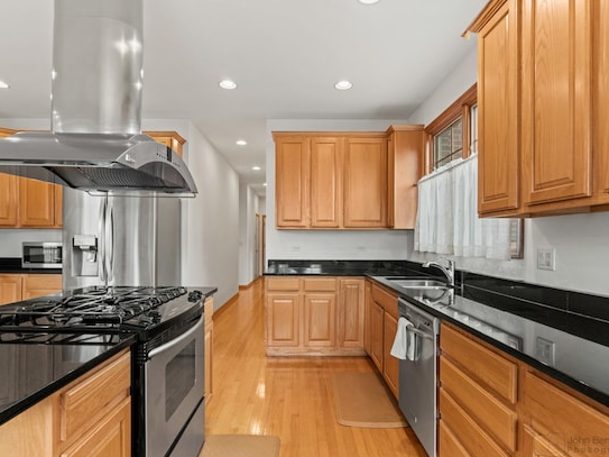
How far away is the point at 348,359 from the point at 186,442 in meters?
2.31

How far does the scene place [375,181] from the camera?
4.22m

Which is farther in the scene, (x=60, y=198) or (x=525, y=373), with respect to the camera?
(x=60, y=198)

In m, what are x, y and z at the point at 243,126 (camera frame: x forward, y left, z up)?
(4.90, 0.82, 1.38)

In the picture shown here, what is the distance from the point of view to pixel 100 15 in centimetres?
190

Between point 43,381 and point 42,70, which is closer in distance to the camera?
point 43,381

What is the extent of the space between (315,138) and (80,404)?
11.9 ft

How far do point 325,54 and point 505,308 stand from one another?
2281 millimetres

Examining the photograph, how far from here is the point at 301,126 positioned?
4.53 metres

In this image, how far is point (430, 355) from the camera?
2023mm

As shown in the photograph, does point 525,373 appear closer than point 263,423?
Yes

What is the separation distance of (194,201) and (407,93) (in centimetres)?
293

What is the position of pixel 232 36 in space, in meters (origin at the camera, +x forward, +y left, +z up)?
(2.68, 0.53, 1.42)

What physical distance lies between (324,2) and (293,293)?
2.76 metres

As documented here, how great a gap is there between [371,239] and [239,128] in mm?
2353

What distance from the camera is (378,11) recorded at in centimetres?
241

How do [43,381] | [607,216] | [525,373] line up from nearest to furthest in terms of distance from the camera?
1. [43,381]
2. [525,373]
3. [607,216]

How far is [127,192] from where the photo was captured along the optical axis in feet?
7.76

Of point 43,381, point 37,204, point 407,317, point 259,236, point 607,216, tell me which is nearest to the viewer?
point 43,381

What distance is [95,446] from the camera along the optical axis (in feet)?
3.73

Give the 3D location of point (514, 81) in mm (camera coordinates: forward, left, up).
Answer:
(1658, -950, 666)

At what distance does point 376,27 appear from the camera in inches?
102

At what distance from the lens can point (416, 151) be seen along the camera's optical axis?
13.1ft
